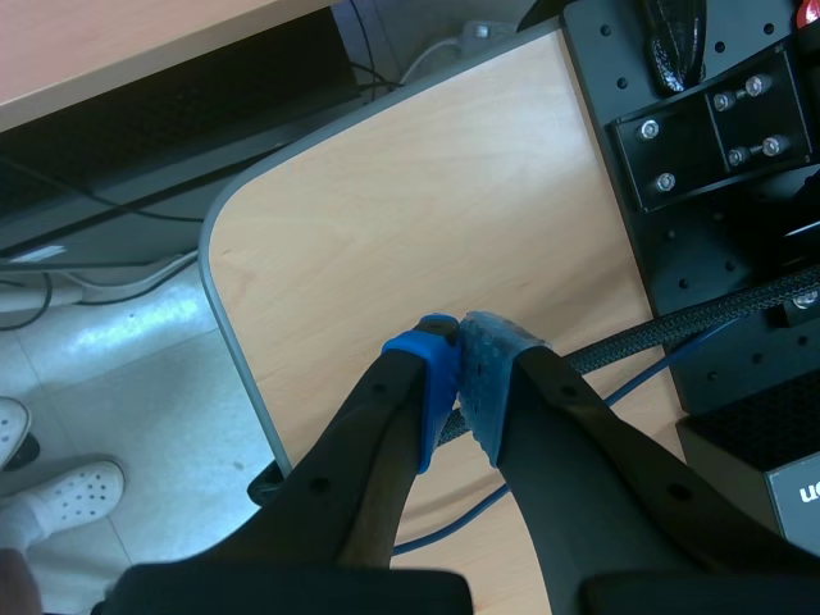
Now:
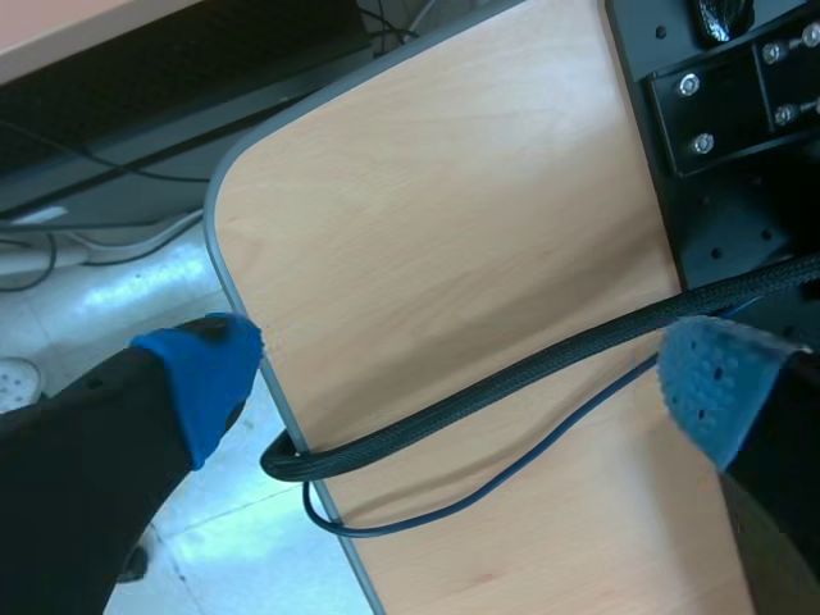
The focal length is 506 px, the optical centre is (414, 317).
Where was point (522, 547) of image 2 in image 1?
[507, 576]
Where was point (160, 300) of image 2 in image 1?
[153, 339]
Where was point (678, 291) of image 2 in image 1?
[649, 318]
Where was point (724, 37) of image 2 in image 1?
[679, 88]
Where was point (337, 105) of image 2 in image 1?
[326, 147]
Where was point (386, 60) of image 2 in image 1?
[372, 107]
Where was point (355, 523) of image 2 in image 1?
hidden
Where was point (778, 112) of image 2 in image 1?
[731, 153]
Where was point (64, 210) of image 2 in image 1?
[63, 249]
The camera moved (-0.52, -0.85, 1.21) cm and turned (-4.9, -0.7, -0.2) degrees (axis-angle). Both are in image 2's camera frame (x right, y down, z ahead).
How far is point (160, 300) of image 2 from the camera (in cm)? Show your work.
In image 1: (153, 339)
Lens distortion: small
Without the rotation = (153, 339) rotated by (4.9, 0.7, 0.2) degrees = (161, 295)
Disparity in y = 295 - 300 = -5 px, too small to triangulate
Estimated depth ≈ 96.3 cm
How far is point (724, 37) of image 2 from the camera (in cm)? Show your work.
In image 1: (679, 88)
Lens distortion: small
Without the rotation = (679, 88) rotated by (4.9, 0.7, 0.2) degrees = (700, 33)
Disparity in x = 700 - 724 = -24 px
Pixels from centre = 700 - 414 = 286 px
Depth = (focal length · move right - pixels from centre · move ahead) / disparity = (506 · (-0.52) - 286 · 1.21) / (-24) = (-263.12 - 346.06) / (-24) = -609.18 / (-24) = 25.4 cm
